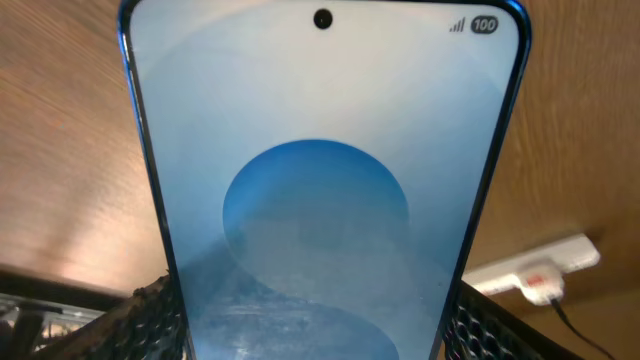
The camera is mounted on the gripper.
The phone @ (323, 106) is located 2 inches from the end effector's fingertips.
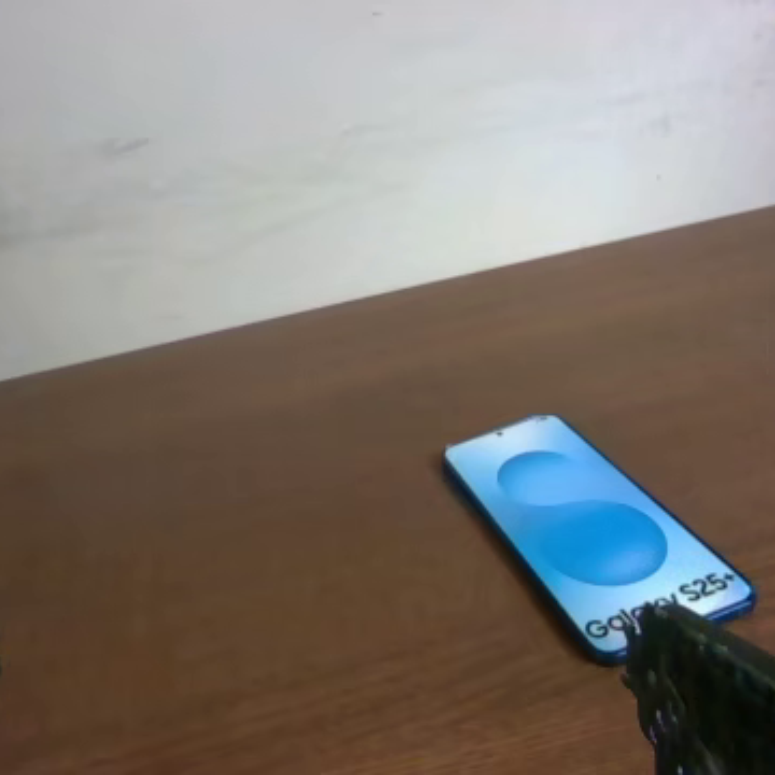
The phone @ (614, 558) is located 10 inches from the end effector's fingertips.
